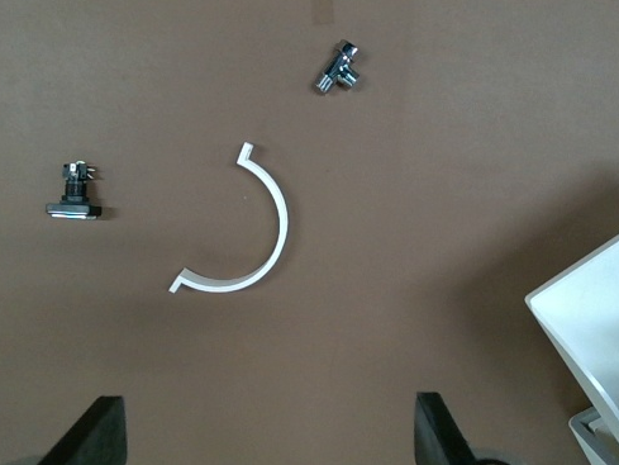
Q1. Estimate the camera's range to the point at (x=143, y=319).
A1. 59.6 cm

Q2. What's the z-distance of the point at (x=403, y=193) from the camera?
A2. 56.3 cm

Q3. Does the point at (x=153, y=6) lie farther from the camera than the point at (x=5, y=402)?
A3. No

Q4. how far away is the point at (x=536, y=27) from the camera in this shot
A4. 52.8 cm

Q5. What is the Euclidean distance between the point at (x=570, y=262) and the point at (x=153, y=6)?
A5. 55.6 cm

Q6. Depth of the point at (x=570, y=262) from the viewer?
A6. 57.2 cm

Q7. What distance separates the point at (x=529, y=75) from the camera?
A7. 53.7 cm

